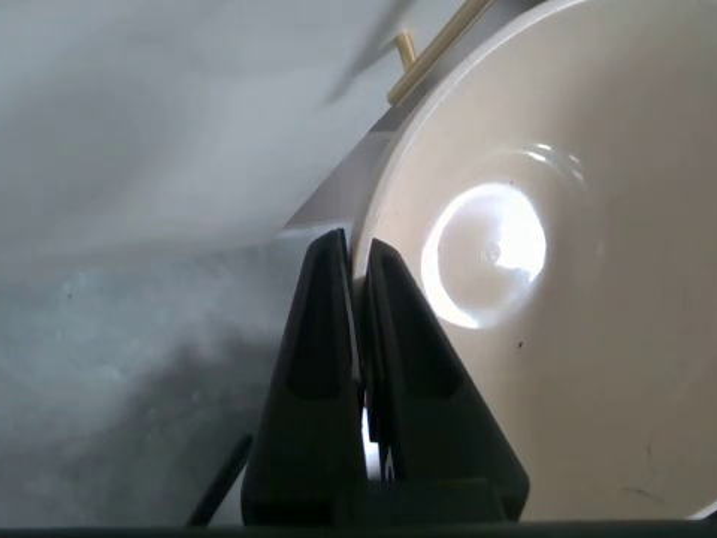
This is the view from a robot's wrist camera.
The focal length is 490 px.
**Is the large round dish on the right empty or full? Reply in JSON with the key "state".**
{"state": "empty"}

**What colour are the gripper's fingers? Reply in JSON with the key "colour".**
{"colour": "black"}

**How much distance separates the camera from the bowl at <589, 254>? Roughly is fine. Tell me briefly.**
It's about 194 millimeters away.

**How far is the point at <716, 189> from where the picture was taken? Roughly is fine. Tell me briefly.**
Approximately 172 millimeters.

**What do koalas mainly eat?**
Eucalyptus leaves

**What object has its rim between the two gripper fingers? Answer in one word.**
Bowl

